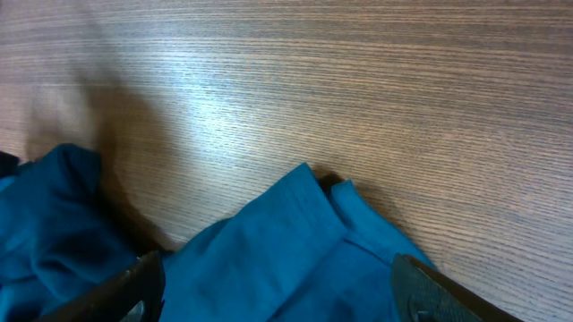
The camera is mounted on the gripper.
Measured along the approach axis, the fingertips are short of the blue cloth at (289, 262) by 0.077m.
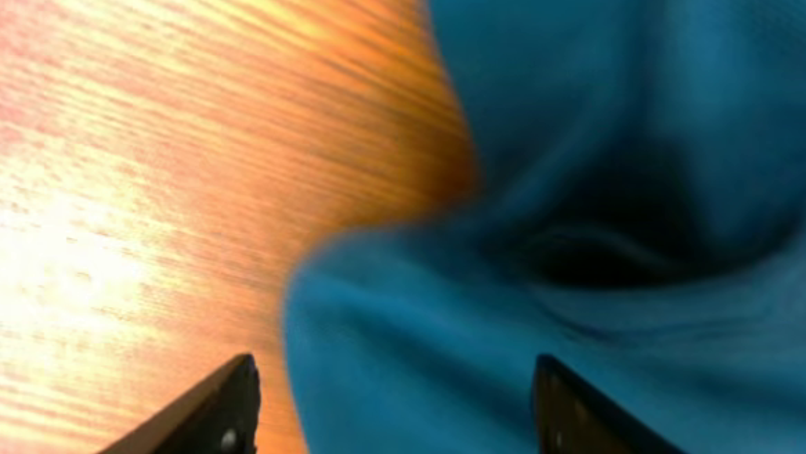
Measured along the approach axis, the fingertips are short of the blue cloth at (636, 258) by 0.044m.
